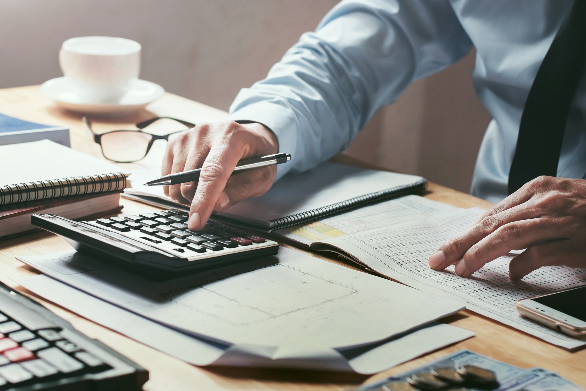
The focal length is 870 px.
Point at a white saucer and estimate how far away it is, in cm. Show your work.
Pixel: (117, 108)
Edge pixels: (40, 91), (157, 98)
Size in pixels = √((157 − 40)² + (98 − 91)²) = 117 px
Real size ≈ 14.4 cm
Distance from the camera = focal length × real size ÷ size in pixels = 870 × 14.4 ÷ 117 = 107.1 cm
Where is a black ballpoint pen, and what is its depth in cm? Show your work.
Pixel: (236, 169)
Edge pixels: (144, 184), (291, 156)
Size in pixels = √((291 − 144)² + (184 − 156)²) = 150 px
Real size ≈ 13.0 cm
Distance from the camera = focal length × real size ÷ size in pixels = 870 × 13.0 ÷ 150 = 75.4 cm
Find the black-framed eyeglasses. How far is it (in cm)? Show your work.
Pixel: (129, 140)
Edge pixels: (98, 144), (194, 125)
Size in pixels = √((194 − 98)² + (144 − 125)²) = 98 px
Real size ≈ 10.5 cm
Distance from the camera = focal length × real size ÷ size in pixels = 870 × 10.5 ÷ 98 = 93.2 cm
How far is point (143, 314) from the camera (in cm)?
60.0
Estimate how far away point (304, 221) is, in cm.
75.9
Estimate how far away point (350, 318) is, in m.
0.605
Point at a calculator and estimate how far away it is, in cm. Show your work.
Pixel: (159, 243)
Edge pixels: (31, 221), (277, 251)
Size in pixels = √((277 − 31)² + (251 − 221)²) = 248 px
Real size ≈ 18.7 cm
Distance from the camera = focal length × real size ÷ size in pixels = 870 × 18.7 ÷ 248 = 65.6 cm
